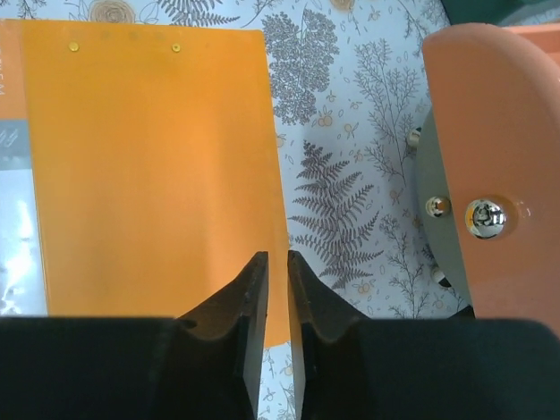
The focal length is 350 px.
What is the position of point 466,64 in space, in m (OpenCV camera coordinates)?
(0.095, -0.074, 0.178)

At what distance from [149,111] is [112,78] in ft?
0.138

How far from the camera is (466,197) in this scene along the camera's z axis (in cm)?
19.2

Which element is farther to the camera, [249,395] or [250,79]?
[250,79]

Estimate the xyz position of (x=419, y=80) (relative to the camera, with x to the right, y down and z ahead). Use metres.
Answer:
(0.161, -0.150, 0.406)

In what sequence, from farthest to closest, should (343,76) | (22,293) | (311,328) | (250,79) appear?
(343,76) → (250,79) → (22,293) → (311,328)

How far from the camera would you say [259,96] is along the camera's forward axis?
0.354m

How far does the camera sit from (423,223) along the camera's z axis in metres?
0.393

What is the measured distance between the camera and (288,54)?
0.368 metres

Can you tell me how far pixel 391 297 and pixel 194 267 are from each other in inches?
8.26

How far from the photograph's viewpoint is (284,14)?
14.58 inches

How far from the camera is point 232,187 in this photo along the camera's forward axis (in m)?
0.339

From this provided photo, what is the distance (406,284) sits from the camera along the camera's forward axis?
1.254ft

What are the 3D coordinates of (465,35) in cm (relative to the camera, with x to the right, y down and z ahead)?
(9.3, -8.8, 17.6)

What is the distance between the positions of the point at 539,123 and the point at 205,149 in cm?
26.0

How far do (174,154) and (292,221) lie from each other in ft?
0.428

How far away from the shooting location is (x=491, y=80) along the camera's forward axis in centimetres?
16.6

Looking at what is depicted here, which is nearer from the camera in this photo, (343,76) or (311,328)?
(311,328)

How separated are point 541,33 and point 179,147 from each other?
0.899ft

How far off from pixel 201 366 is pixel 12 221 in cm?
31.4

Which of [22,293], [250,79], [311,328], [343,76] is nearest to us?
[311,328]

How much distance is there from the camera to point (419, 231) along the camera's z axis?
1.283 ft
